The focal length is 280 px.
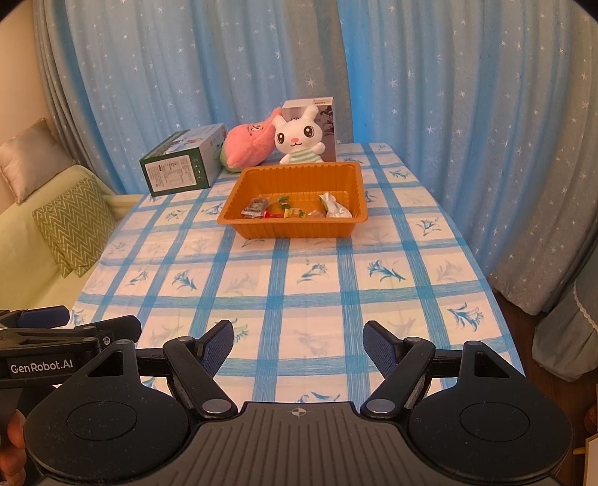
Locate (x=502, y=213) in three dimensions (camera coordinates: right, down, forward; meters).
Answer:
(0.821, -0.183, 0.897)

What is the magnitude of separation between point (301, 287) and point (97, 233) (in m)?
1.222

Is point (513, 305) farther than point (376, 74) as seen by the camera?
Yes

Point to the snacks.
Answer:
(291, 213)

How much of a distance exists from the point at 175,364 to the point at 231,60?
1025 millimetres

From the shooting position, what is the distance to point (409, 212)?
1.822 ft

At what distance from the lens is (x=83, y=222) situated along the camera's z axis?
105.1 centimetres

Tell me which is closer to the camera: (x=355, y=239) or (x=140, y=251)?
(x=355, y=239)

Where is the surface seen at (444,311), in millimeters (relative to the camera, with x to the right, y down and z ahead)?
(217, 78, 370)

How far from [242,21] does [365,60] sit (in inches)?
17.22

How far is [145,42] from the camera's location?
750 mm

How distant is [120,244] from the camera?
0.594 metres

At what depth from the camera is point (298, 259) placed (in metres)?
0.494

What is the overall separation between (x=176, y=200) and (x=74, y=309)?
406 millimetres

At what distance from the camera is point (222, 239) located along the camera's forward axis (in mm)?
562

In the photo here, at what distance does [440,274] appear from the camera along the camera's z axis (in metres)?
0.423

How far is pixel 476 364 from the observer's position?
7.2cm

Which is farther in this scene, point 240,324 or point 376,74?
point 376,74
